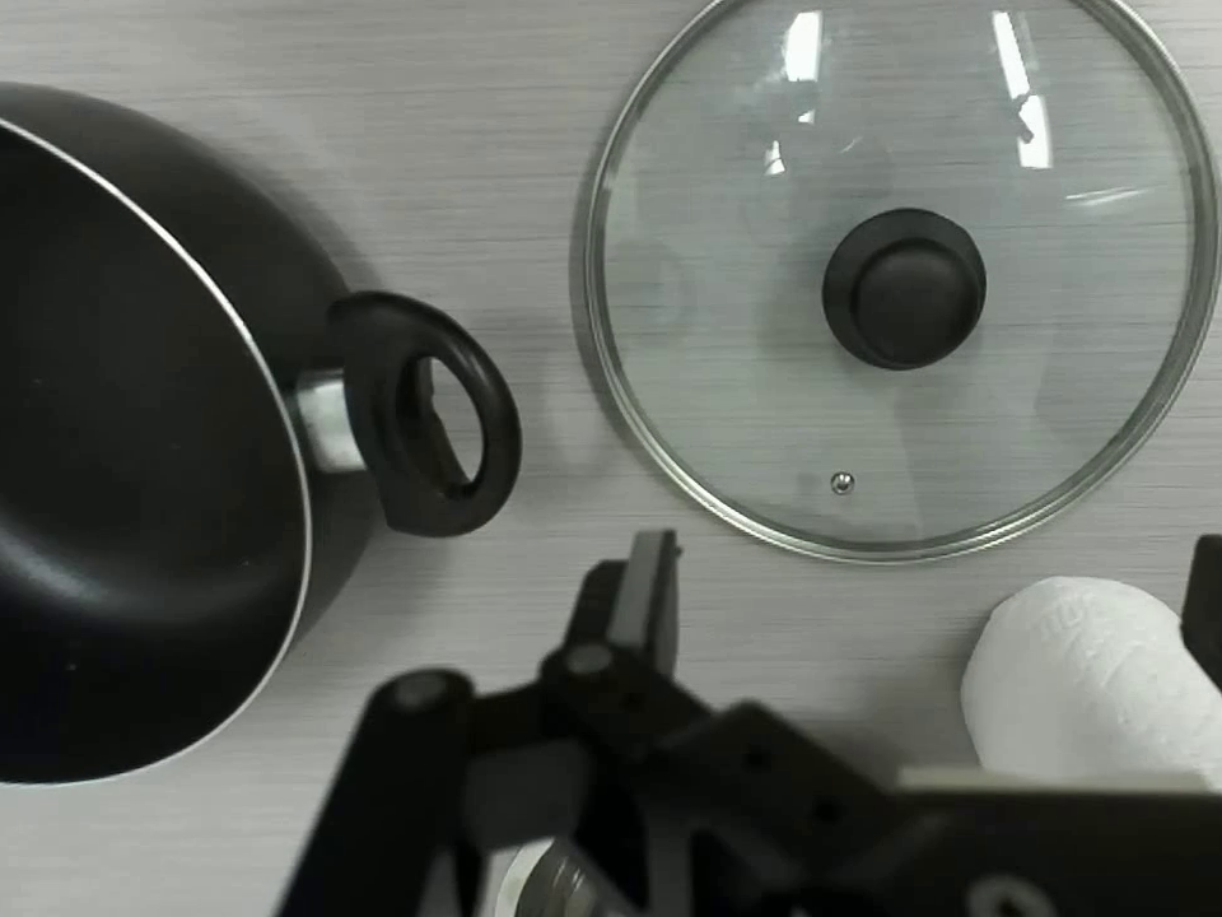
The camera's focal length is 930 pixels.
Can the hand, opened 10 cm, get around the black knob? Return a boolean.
true

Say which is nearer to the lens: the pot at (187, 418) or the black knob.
the black knob

